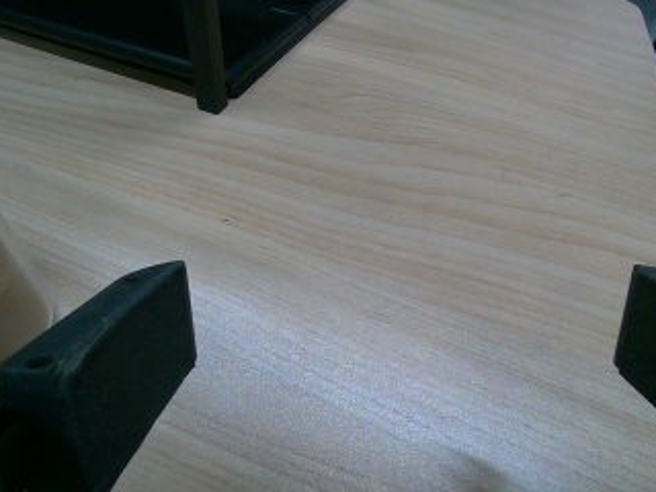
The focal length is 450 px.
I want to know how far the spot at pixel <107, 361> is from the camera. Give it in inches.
Somewhere near 2.8 inches.
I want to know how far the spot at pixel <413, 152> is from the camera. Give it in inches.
Somewhere near 10.5 inches.
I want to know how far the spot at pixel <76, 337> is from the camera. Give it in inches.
Somewhere near 2.7 inches.
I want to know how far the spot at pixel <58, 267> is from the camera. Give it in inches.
Somewhere near 7.7 inches.
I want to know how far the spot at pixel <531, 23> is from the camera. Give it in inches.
Somewhere near 16.9 inches.
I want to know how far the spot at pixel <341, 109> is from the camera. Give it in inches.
Somewhere near 11.6 inches.
